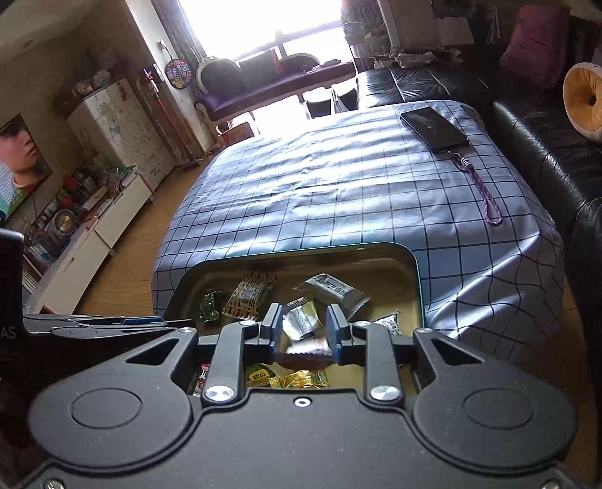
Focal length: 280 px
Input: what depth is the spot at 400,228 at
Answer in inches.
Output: 13.5 in
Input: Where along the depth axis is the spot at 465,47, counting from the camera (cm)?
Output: 146.9 cm
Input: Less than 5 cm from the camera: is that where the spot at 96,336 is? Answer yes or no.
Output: no
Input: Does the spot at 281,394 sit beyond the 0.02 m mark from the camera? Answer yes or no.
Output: yes
